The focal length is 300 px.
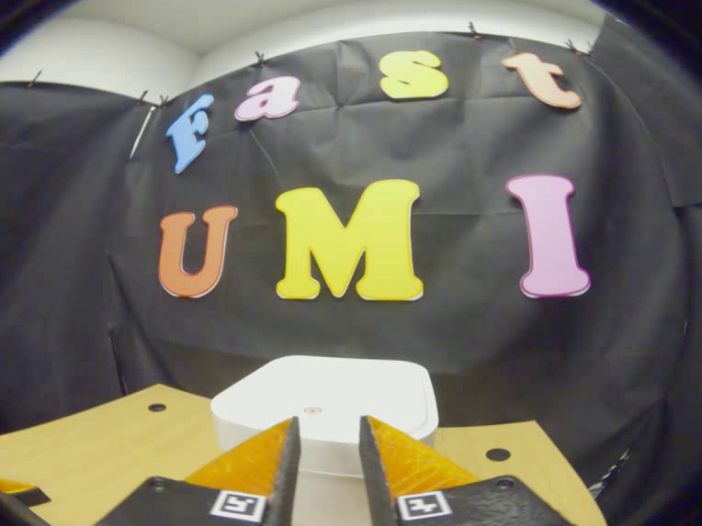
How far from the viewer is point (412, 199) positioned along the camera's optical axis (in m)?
0.639

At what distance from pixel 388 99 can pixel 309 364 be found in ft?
2.515

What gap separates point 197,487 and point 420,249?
24.31 inches

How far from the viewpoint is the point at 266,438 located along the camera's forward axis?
0.339 feet

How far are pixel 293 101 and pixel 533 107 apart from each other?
2.277 feet

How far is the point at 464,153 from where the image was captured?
62.2 centimetres

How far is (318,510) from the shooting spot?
17.8cm

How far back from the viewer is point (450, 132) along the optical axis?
25.09 inches

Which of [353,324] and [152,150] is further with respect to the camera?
[152,150]

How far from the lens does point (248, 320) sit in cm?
71.5

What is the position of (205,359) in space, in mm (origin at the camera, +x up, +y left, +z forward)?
(-310, 421, 729)

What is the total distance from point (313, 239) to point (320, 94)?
1.747ft

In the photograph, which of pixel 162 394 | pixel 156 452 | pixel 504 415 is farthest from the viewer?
pixel 162 394

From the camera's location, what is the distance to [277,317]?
2.295 ft

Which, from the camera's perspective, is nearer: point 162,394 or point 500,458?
point 500,458

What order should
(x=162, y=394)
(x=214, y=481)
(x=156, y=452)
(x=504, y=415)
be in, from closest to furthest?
1. (x=214, y=481)
2. (x=156, y=452)
3. (x=504, y=415)
4. (x=162, y=394)

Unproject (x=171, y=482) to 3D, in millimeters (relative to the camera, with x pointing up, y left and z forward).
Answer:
(-73, 53, 50)

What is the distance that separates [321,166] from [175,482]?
2.460ft

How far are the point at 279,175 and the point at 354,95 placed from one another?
354mm

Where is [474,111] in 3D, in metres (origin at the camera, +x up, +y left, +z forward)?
(0.457, -0.324, 0.619)

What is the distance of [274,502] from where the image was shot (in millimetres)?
54

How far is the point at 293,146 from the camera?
29.38 inches

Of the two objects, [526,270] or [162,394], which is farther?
[162,394]
